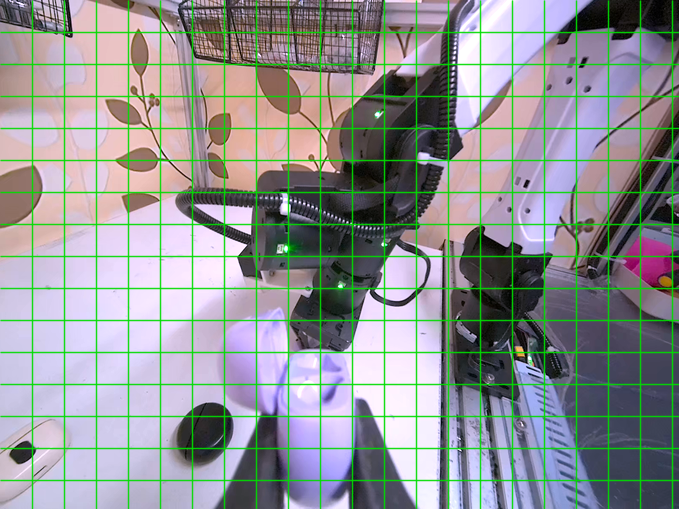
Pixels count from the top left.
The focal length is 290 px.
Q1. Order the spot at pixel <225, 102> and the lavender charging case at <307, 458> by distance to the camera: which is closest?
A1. lavender charging case at <307, 458>

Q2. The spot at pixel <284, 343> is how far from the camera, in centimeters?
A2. 9.2

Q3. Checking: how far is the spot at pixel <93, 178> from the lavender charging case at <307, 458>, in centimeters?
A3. 75.2

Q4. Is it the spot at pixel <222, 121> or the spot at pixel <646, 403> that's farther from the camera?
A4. spot at pixel <222, 121>

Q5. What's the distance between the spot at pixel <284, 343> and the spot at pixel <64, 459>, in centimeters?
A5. 30.0

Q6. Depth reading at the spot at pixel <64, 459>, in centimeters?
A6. 23.1

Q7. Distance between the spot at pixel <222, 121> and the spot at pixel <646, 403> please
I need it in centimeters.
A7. 96.5

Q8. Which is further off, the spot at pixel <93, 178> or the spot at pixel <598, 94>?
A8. spot at pixel <93, 178>

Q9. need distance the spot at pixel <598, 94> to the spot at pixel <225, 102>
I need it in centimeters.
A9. 77.0

